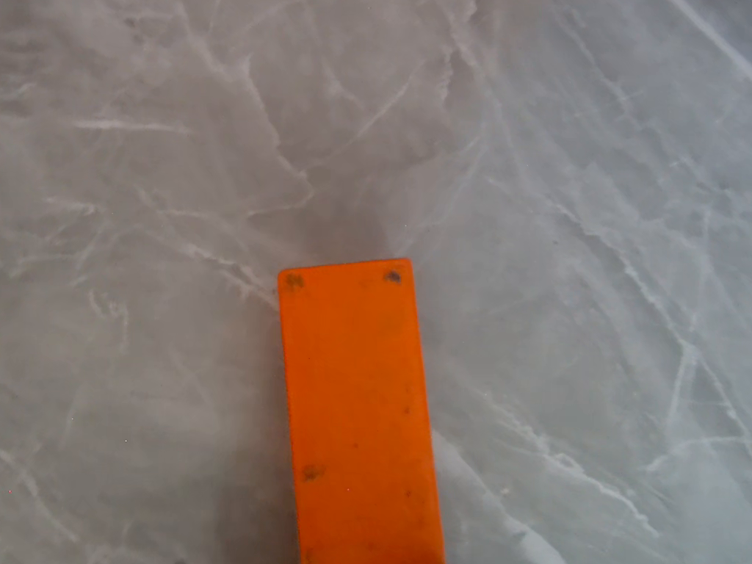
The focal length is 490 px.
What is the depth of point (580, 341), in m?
0.117
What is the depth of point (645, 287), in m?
0.118
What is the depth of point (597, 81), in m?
0.123
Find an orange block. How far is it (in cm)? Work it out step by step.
Location: (357, 399)
Endpoints: (297, 513), (438, 500)
Span in the image = √((438 − 297)² + (513 − 500)²) = 142 px
True span ≈ 2.8 cm
Distance from the camera = focal length × true span ÷ span in the image = 490 × 2.8 ÷ 142 = 9.7 cm
